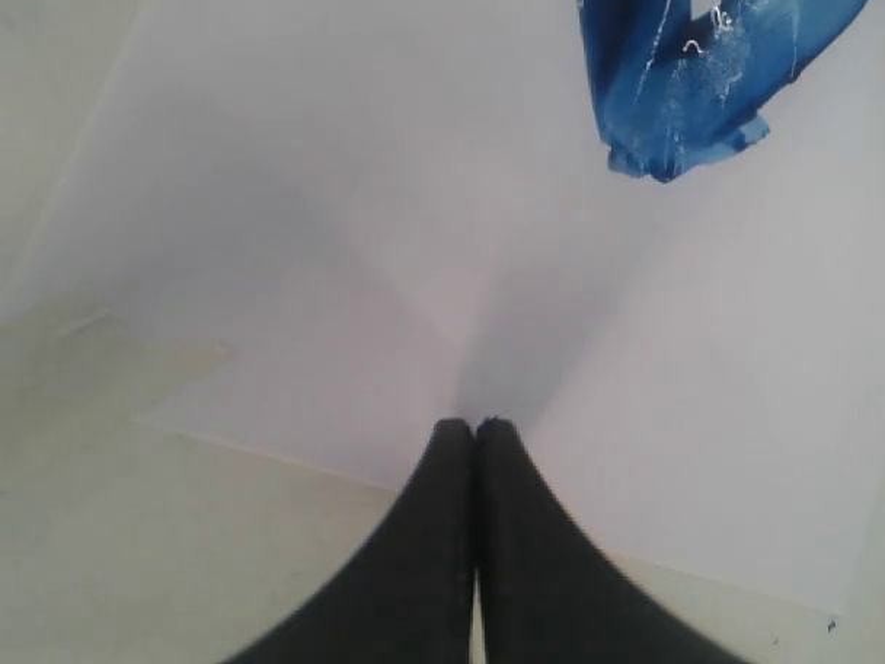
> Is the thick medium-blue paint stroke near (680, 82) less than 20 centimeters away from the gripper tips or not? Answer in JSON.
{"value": true}
